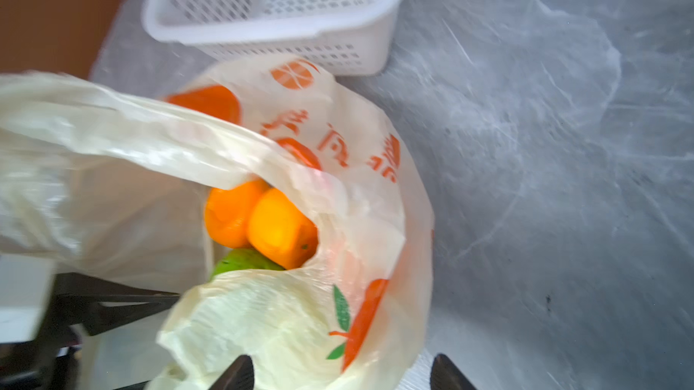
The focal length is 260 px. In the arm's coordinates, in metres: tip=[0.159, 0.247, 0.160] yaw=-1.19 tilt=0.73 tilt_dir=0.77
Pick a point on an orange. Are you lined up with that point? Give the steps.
Orange: at (282, 234)
Where the gripper would land, going straight down: (392, 312)
Gap right in the picture ≈ -0.079 m
Gap up in the picture ≈ 0.063 m
Picture right, in the arm's axes = (cos(yaw), sin(yaw)) = (cos(-1.19), sin(-1.19)) = (0.372, -0.928)
Picture up, in the arm's axes = (-sin(yaw), cos(yaw)) = (0.928, 0.372)
Move = gap right * picture right + gap up * picture up = -0.079 * (0.372, -0.928) + 0.063 * (0.928, 0.372) = (0.029, 0.097) m
Goal = tip + move = (0.159, 0.247) + (0.029, 0.097) = (0.188, 0.344) m
Distance to move = sqrt(0.029^2 + 0.097^2) = 0.101 m
Lined up (within 0.02 m)? 0.101 >= 0.02, so no
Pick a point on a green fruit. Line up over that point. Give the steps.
Green fruit: at (242, 259)
Where the gripper would land, going straight down: (392, 312)
Gap right in the picture ≈ -0.127 m
Gap up in the picture ≈ 0.046 m
Picture right, in the arm's axes = (cos(yaw), sin(yaw)) = (cos(-1.19), sin(-1.19)) = (0.372, -0.928)
Picture up, in the arm's axes = (-sin(yaw), cos(yaw)) = (0.928, 0.372)
Move = gap right * picture right + gap up * picture up = -0.127 * (0.372, -0.928) + 0.046 * (0.928, 0.372) = (-0.005, 0.135) m
Goal = tip + move = (0.159, 0.247) + (-0.005, 0.135) = (0.154, 0.382) m
Distance to move = sqrt((-0.005)^2 + 0.135^2) = 0.135 m
Lined up already (within 0.02 m)? 0.135 >= 0.02, so no
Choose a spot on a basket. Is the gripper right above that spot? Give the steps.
Basket: at (323, 26)
Where the gripper would land, going straight down: (392, 312)
Gap right in the picture ≈ -0.027 m
Gap up in the picture ≈ 0.195 m
Picture right, in the arm's axes = (cos(yaw), sin(yaw)) = (cos(-1.19), sin(-1.19)) = (0.372, -0.928)
Picture up, in the arm's axes = (-sin(yaw), cos(yaw)) = (0.928, 0.372)
Move = gap right * picture right + gap up * picture up = -0.027 * (0.372, -0.928) + 0.195 * (0.928, 0.372) = (0.171, 0.098) m
Goal = tip + move = (0.159, 0.247) + (0.171, 0.098) = (0.330, 0.345) m
Distance to move = sqrt(0.171^2 + 0.098^2) = 0.197 m
Lined up (within 0.02 m)? 0.197 >= 0.02, so no
